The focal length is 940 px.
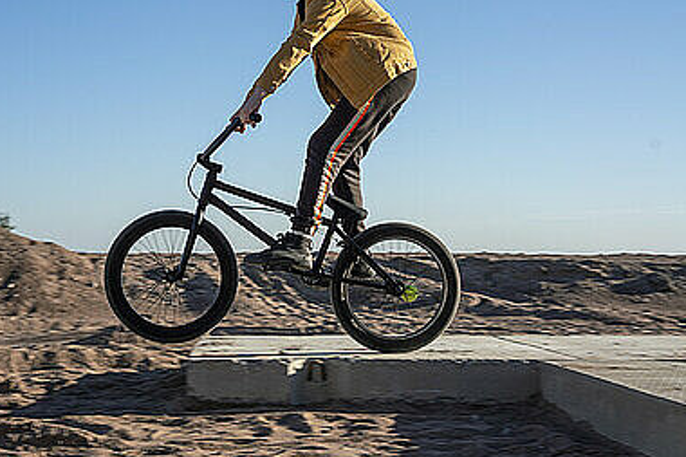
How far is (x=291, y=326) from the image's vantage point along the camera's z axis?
35.3ft

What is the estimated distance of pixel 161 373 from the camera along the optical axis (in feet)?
19.8

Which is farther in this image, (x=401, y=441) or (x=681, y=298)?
(x=681, y=298)

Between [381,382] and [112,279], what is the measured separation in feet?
4.93

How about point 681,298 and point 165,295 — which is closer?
point 165,295

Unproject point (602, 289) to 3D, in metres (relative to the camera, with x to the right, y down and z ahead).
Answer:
(3.87, 0.91, 14.15)

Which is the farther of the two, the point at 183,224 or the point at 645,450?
the point at 183,224

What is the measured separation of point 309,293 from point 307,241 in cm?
888

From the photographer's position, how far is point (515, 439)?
13.3 feet

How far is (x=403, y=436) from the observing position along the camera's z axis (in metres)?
4.17

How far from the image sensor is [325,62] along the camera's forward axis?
16.1ft

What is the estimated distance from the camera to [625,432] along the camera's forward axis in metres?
3.67

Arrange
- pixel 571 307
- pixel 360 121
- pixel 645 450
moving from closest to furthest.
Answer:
pixel 645 450 < pixel 360 121 < pixel 571 307

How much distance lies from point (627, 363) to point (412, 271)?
3.99 ft

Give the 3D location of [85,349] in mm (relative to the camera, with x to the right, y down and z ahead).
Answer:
(-1845, 866, 6754)

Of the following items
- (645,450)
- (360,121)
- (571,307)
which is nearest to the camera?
(645,450)

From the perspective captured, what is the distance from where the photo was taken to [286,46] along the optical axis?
4.59m

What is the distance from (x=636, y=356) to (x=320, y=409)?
1662mm

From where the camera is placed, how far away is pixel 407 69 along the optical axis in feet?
16.0

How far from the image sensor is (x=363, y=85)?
4.78 metres

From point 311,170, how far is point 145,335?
4.08 ft

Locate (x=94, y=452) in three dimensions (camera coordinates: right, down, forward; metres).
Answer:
(-1.00, 0.90, 3.81)

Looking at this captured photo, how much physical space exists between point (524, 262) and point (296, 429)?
11450mm
